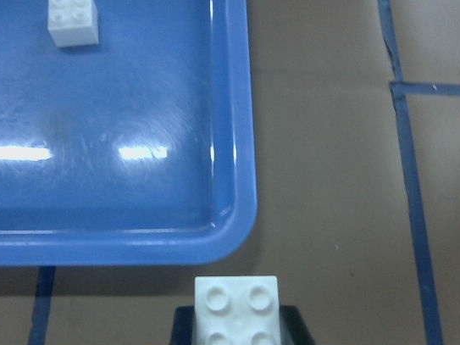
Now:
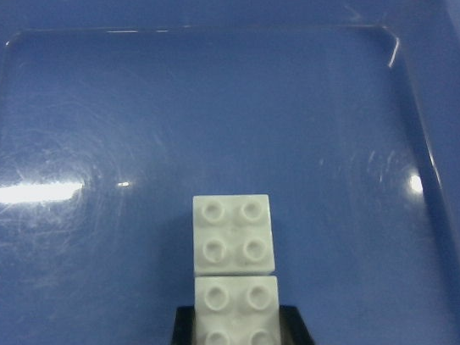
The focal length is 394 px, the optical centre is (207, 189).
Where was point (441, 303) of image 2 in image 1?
[197, 64]
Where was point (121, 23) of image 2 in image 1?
out of view
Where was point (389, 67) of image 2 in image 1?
out of view
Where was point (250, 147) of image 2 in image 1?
out of view
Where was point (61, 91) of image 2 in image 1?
out of view
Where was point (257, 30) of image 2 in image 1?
out of view
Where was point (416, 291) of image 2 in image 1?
[184, 57]
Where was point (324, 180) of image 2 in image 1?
[144, 2]
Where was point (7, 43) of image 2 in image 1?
out of view
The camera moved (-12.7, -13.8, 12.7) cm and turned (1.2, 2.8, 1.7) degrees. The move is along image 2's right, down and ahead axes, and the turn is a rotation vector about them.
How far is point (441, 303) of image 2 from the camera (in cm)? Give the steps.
In image 1: (197, 64)
Lens distortion: small
Without the rotation = (197, 64) rotated by (-1.2, -2.8, -1.7) degrees = (174, 73)
Shift in x = 174 - 441 = -267 px
Pixels from centre = 174 - 207 = -33 px
Depth = (focal length * move right - pixels from centre * move ahead) / shift = (394 * (-12.7) - (-33) * 12.7) / (-267) = (-5003.8 - (-419.1)) / (-267) = -4584.7 / (-267) = 17.2 cm
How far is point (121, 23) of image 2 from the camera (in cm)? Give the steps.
In image 1: out of view, so can't triangulate
Depth ≈ 21.8 cm
